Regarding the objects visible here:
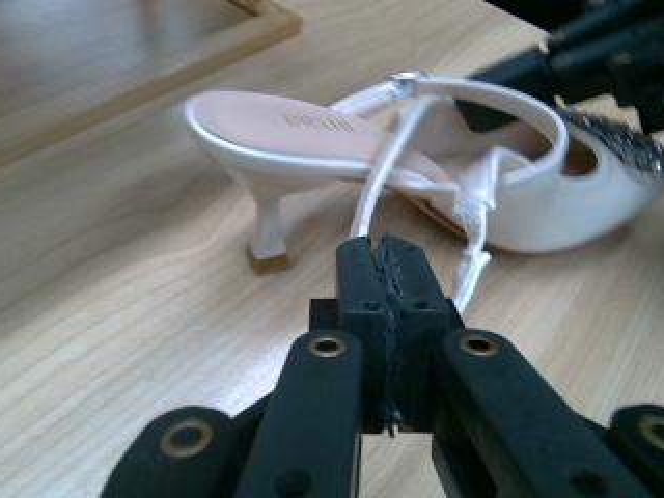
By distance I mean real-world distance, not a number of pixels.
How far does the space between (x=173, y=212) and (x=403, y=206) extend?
4.35 inches

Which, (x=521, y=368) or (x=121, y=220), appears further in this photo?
(x=121, y=220)

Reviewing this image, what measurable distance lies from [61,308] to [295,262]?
3.64 inches

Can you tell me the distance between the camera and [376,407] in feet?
0.266

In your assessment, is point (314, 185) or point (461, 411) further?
point (314, 185)

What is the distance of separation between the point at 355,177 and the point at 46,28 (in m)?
0.233

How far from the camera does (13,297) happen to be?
16.6 centimetres

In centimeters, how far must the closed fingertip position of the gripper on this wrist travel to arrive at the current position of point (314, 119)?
7.8

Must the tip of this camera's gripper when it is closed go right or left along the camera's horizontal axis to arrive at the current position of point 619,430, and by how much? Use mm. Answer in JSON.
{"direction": "right", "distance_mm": 28}

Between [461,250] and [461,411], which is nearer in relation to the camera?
[461,411]

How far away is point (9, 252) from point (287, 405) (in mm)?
171

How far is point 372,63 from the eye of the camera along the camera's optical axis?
303 millimetres

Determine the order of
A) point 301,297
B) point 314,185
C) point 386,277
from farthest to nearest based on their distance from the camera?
point 301,297
point 314,185
point 386,277

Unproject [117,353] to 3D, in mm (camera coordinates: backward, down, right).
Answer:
(-160, 38, -77)

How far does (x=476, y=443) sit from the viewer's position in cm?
6.1

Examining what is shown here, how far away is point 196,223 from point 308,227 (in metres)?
0.051

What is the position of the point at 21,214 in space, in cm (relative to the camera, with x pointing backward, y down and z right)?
(-18.9, -1.5, -13.3)

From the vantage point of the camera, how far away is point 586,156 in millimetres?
197

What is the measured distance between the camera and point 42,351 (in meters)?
0.156

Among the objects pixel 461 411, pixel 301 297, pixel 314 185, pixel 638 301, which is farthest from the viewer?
pixel 638 301

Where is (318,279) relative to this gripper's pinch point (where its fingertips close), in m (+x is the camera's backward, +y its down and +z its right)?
(-0.080, 0.006, -0.015)

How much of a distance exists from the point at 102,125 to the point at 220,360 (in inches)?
5.68

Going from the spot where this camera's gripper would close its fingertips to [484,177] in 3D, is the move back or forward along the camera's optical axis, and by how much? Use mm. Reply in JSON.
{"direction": "forward", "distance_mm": 54}

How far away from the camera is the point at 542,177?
0.169m

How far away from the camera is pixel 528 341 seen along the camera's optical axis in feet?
0.626

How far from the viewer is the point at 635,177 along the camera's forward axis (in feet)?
0.631

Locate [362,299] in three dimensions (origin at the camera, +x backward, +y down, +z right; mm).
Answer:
(-85, 10, 6)
